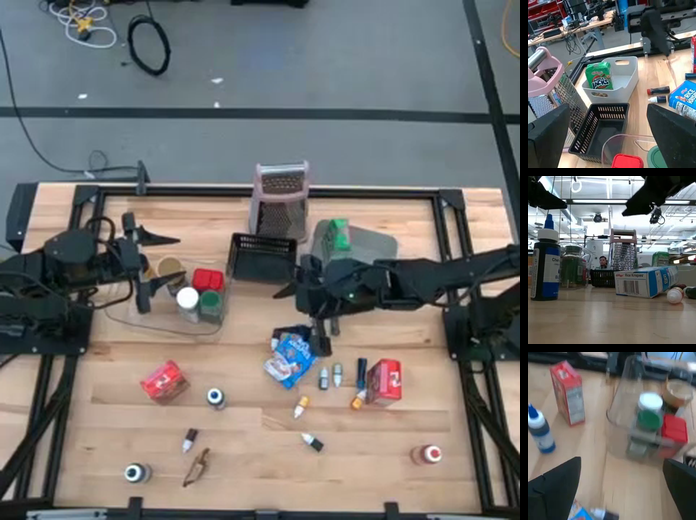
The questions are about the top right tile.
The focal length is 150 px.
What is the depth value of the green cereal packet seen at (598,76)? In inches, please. 18.2 inches
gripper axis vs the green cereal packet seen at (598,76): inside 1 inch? no
